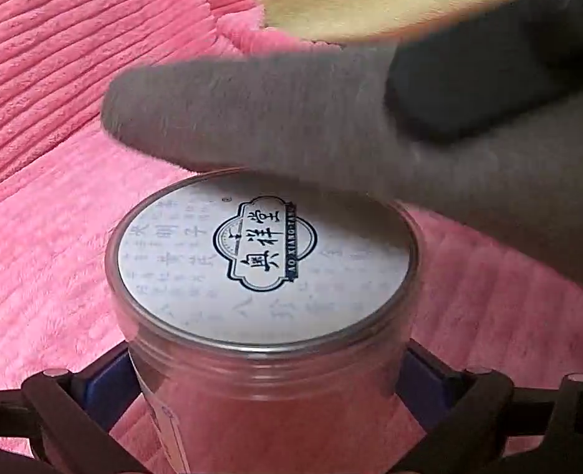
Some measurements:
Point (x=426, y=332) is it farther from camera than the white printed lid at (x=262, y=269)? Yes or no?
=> Yes
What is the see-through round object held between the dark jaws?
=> A clear jar with a lid
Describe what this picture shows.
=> A gripper holds a clear jar with a white printed lid above pink ribbed fabric, while a grey-gloved hand reaches over it.
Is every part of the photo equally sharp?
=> No, the gloved hand at the top is blurred while the dark printed logo is fairly clear.
